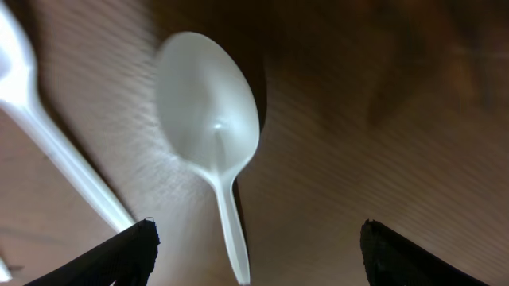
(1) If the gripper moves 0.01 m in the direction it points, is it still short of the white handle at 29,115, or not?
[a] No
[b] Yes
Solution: b
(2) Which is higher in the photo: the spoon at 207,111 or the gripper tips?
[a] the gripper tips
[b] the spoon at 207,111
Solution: b
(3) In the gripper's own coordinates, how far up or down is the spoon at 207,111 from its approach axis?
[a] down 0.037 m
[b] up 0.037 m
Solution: b
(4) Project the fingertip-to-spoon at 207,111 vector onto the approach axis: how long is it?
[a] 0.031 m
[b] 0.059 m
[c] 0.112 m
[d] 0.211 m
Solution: a
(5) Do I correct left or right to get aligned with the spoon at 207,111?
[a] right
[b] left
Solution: b
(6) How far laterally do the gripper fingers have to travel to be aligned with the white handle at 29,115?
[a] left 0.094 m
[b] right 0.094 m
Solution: a
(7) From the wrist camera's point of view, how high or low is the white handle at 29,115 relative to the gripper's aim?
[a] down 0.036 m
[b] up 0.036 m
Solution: b
